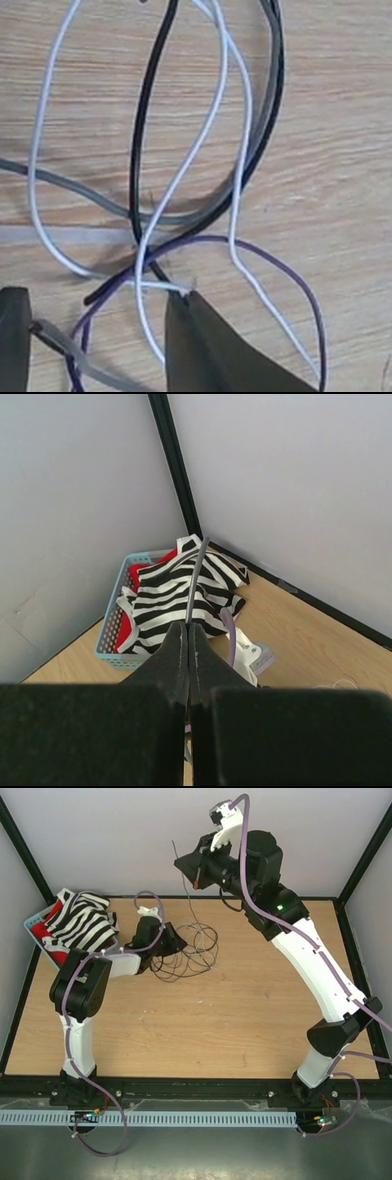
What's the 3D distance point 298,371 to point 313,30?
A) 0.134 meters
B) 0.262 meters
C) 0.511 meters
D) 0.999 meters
A)
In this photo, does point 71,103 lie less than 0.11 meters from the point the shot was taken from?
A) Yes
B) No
B)
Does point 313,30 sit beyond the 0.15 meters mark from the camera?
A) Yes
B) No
A)
